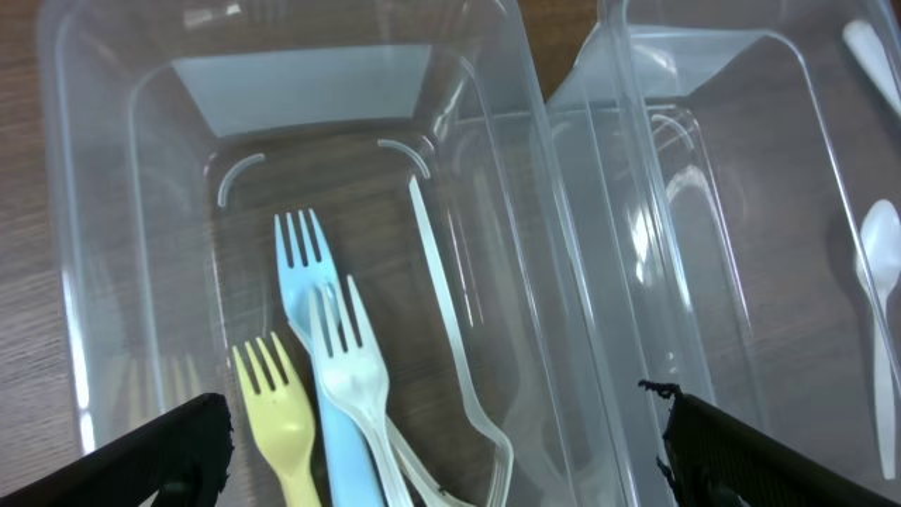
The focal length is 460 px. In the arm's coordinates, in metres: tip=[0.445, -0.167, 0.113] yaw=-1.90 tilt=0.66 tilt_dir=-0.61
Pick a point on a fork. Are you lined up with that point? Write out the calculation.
Fork: at (279, 414)
Spot straight below the gripper: (393, 371)
Offset right in the picture ≈ -0.048 m
Offset up in the picture ≈ -0.016 m
Picture right, in the arm's axes = (cos(yaw), sin(yaw)) = (cos(-1.90), sin(-1.90)) = (-0.323, -0.946)
Picture up, in the arm's axes = (-sin(yaw), cos(yaw)) = (0.946, -0.323)
Move = offset right × picture right + offset up × picture up = -0.048 × (-0.323, -0.946) + (-0.016) × (0.946, -0.323) = (0.000, 0.051) m
New position = tip + move = (0.445, -0.167) + (0.000, 0.051) = (0.445, -0.116) m
Length of the move = √(0.000² + 0.051²) = 0.051 m
Lined up (within 0.02 m)? 0.051 ≥ 0.02, so no
